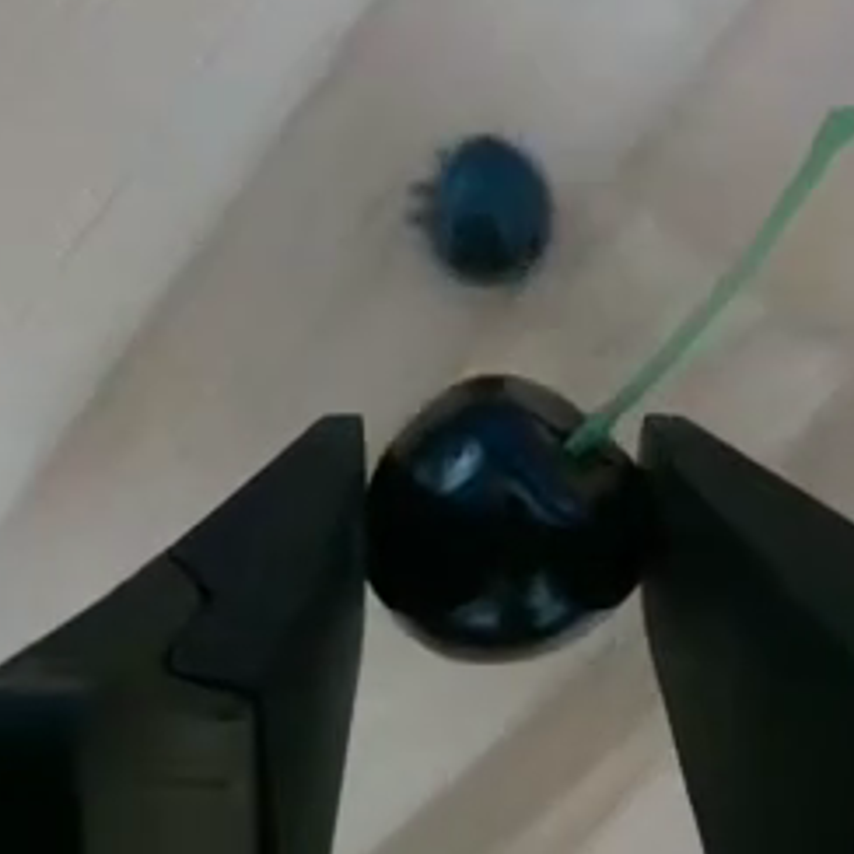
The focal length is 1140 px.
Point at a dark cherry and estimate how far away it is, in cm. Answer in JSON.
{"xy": [505, 519], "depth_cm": 9.9}
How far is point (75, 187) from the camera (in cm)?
12.5
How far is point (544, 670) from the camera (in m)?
0.127
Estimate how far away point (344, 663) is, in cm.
8.7
